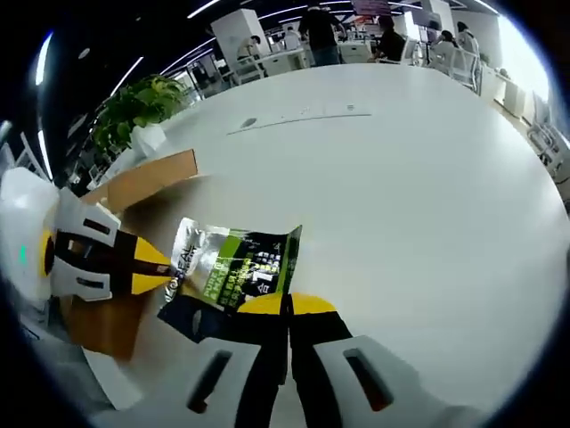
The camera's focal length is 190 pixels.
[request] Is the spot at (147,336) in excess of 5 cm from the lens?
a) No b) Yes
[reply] b)
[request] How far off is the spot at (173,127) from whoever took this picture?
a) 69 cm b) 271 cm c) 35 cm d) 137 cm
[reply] a)
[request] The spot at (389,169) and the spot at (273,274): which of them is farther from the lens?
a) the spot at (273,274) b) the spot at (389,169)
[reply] b)
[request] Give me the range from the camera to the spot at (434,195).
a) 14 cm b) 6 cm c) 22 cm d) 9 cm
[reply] a)
